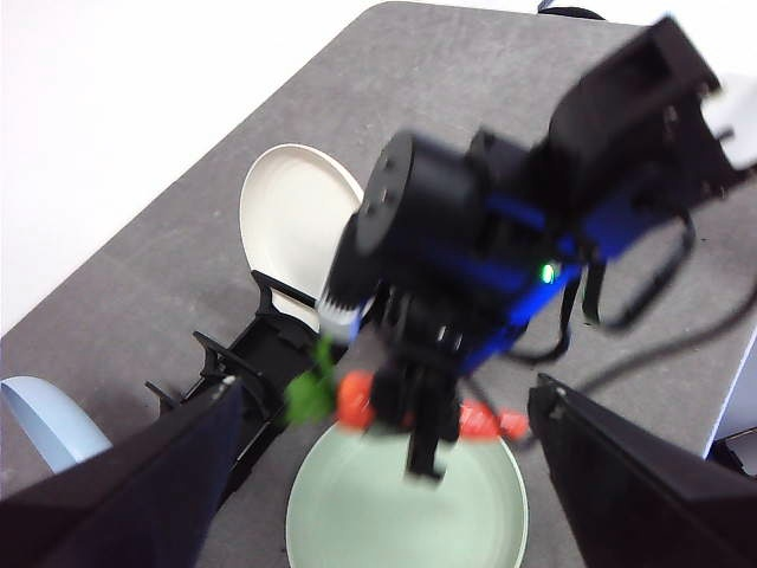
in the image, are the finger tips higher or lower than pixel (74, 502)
Higher.
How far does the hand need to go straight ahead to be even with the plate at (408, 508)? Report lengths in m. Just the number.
0.244
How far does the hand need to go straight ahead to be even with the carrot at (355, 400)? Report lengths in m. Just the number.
0.162
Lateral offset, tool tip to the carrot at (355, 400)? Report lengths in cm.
left: 1.9
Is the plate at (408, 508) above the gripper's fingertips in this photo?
No.
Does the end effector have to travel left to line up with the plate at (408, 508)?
No.
